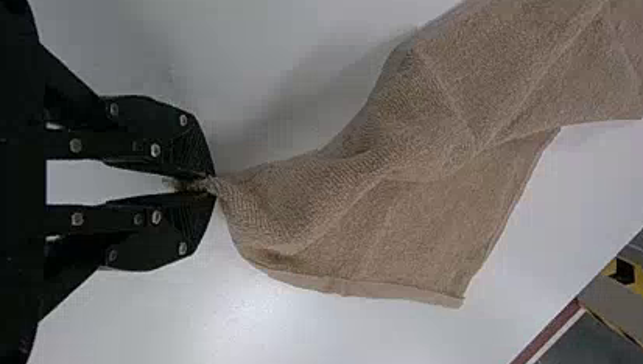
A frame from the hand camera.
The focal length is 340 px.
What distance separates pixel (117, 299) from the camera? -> 21.1 cm
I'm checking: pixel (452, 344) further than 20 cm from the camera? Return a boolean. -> true
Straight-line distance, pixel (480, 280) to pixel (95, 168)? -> 35.7 cm
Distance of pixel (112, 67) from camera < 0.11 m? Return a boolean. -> false
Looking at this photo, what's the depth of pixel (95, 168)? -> 18.6 cm
